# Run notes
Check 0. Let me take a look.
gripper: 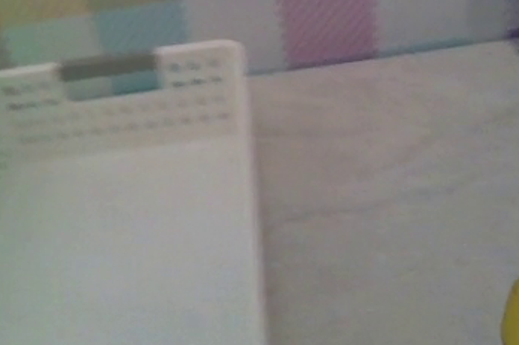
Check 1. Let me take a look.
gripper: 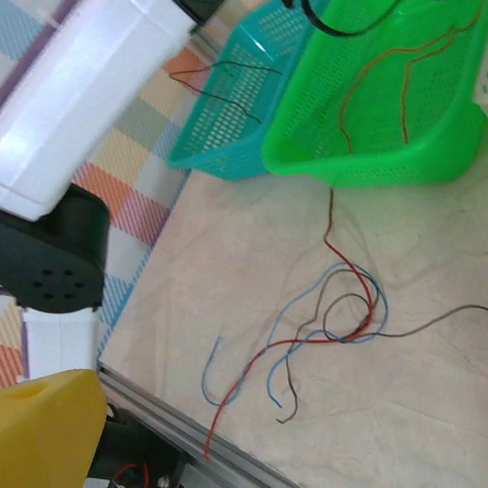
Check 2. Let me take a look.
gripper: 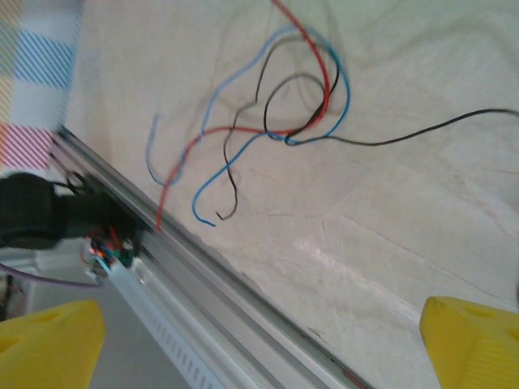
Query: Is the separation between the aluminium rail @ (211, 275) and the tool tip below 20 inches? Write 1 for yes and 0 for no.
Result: 1
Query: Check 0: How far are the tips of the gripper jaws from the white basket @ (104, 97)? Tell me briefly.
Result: About 15 inches.
